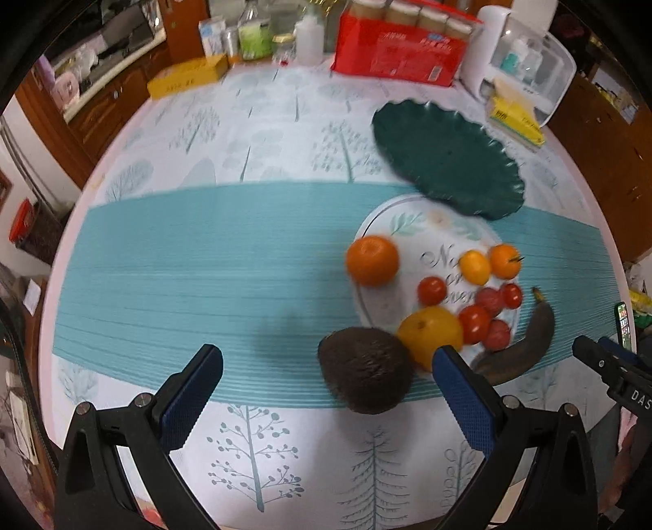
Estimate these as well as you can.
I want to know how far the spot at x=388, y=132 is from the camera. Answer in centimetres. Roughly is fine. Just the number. 29
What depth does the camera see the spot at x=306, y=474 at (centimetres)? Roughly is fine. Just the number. 16
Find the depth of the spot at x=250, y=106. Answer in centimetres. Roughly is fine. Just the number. 34
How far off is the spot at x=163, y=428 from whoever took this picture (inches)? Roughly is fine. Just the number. 2
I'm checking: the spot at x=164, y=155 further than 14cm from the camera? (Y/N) Y
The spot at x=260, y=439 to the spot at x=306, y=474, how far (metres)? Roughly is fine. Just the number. 0.05
